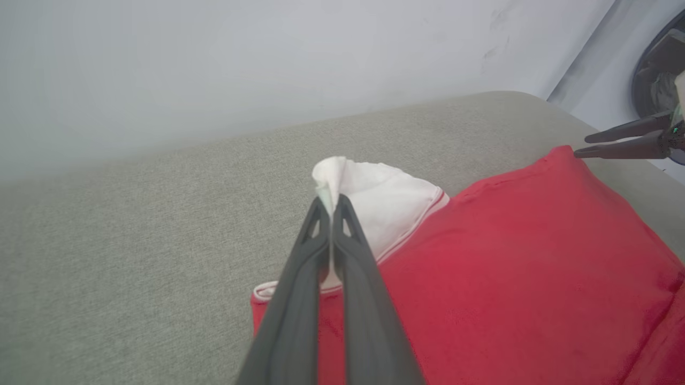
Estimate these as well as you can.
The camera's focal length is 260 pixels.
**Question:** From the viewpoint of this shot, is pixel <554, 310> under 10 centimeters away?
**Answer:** Nope

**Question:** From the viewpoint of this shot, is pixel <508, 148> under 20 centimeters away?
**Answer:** Nope

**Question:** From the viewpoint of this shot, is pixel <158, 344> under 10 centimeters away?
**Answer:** Nope

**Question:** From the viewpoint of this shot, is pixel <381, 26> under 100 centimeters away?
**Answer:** Yep

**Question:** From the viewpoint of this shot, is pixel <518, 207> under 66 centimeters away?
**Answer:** Yep

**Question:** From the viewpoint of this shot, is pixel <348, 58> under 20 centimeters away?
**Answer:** Nope

